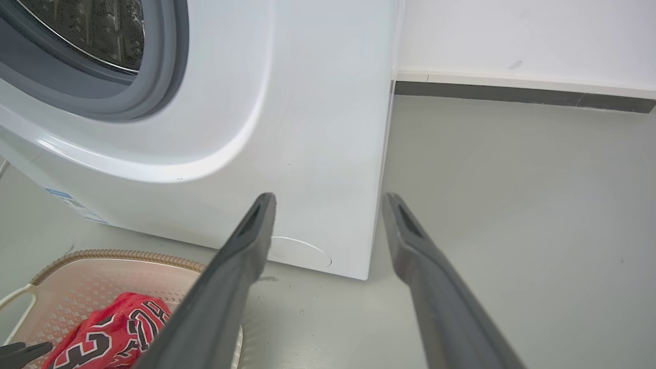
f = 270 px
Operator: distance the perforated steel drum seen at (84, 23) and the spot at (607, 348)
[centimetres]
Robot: Approximately 87.1 centimeters.
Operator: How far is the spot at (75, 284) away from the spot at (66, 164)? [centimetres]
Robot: Approximately 18.2 centimeters.
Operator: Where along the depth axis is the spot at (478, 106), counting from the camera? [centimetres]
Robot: Approximately 74.3 centimeters.
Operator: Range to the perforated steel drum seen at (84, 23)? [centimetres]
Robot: Approximately 34.5 centimeters.
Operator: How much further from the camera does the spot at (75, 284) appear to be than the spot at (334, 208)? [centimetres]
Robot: Approximately 9.5 centimeters.
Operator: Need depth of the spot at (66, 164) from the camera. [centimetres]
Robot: Approximately 36.3 centimeters.
